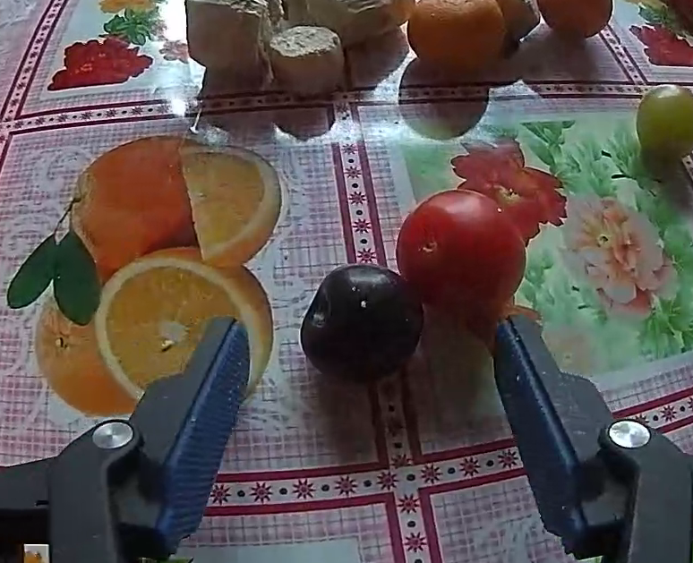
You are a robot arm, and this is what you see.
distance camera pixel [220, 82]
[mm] 181 millimetres
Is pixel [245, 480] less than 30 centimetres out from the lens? yes
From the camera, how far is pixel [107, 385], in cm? 13.0 centimetres
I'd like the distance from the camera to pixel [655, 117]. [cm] 16.1 centimetres
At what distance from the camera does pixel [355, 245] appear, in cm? 15.2 centimetres
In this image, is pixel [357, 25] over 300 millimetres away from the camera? no
